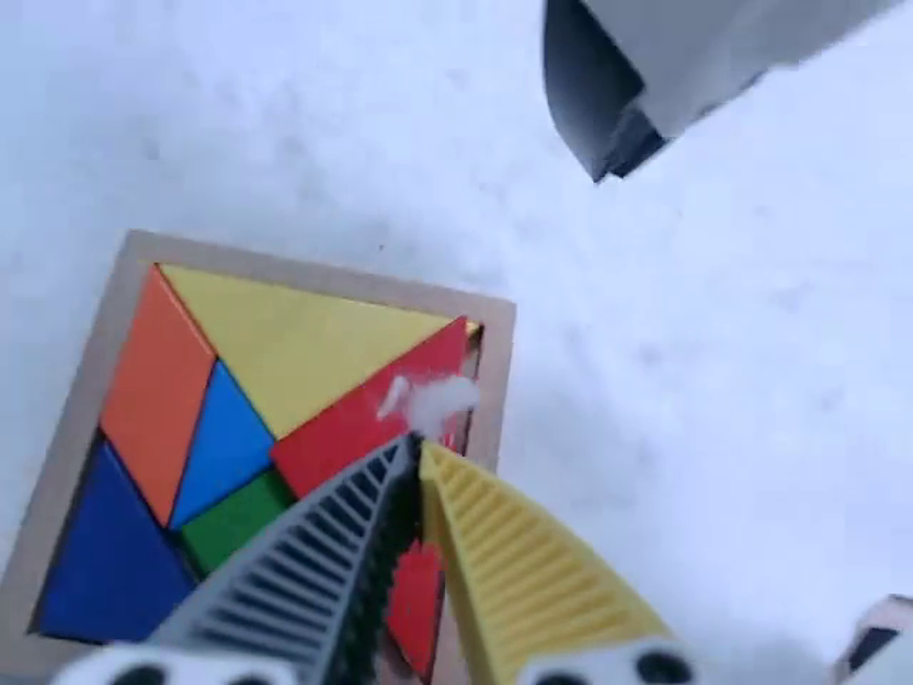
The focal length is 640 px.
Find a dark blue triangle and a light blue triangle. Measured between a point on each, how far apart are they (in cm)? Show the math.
Dark blue triangle: at (107, 564), depth ≈ 16.2 cm
Light blue triangle: at (221, 444), depth ≈ 17.4 cm
Difference across the image ≈ 3.7 cm
Depth difference = 17.4 - 16.2 = 1.2 cm
Straight-line distance = √(difference across the image² + depth difference²) = √(3.7² + 1.2²) = 3.9 cm
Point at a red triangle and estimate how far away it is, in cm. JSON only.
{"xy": [358, 430], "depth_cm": 18.0}
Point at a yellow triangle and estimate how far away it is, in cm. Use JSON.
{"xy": [307, 344], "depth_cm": 18.7}
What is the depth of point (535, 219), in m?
0.220
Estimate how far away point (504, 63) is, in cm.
24.1
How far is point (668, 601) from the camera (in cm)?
18.4
